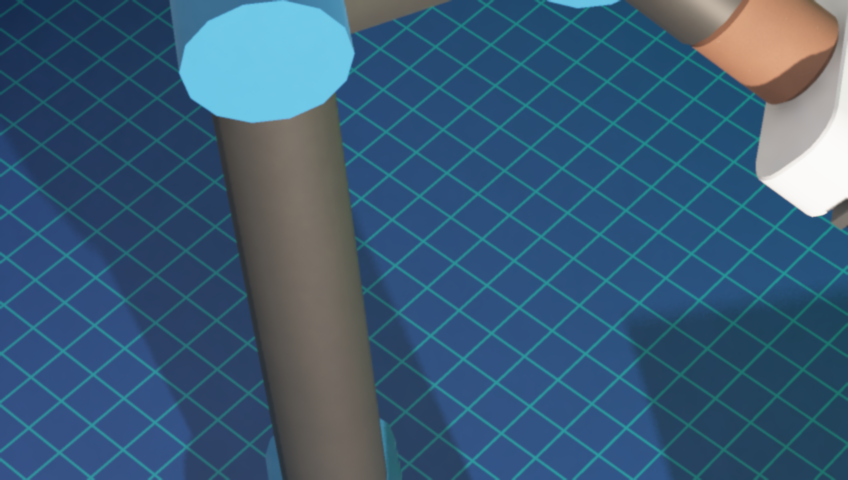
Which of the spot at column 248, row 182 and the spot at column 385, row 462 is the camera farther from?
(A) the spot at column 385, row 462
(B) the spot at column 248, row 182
A
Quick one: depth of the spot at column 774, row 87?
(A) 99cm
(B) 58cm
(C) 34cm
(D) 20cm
A
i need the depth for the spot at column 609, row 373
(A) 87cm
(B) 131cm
B
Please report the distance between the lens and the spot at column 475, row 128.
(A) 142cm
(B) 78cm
A
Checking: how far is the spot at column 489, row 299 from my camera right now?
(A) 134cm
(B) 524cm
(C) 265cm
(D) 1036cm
A
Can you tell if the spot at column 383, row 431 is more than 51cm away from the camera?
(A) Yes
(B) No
A
